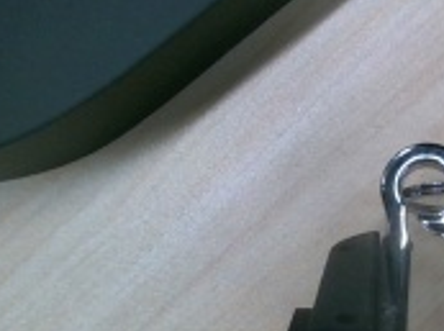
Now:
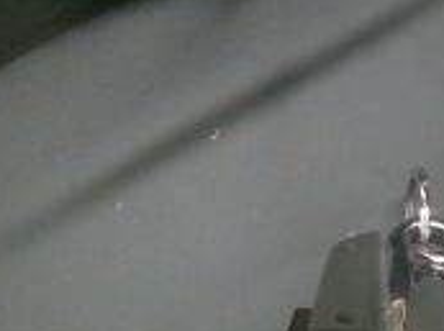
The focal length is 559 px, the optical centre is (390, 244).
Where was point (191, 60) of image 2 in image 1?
out of view
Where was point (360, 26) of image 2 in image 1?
out of view
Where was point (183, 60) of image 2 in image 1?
out of view
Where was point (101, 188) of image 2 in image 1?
out of view
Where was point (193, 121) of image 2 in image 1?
out of view
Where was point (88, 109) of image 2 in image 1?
out of view
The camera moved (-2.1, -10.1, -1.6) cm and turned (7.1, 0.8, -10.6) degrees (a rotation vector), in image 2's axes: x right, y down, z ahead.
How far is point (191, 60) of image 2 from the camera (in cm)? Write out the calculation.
Same point in image 1: out of view, so can't triangulate
Depth by eye ≈ 15.8 cm
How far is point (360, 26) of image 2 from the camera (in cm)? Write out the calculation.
Same point in image 1: out of view, so can't triangulate
Depth by eye ≈ 16.3 cm
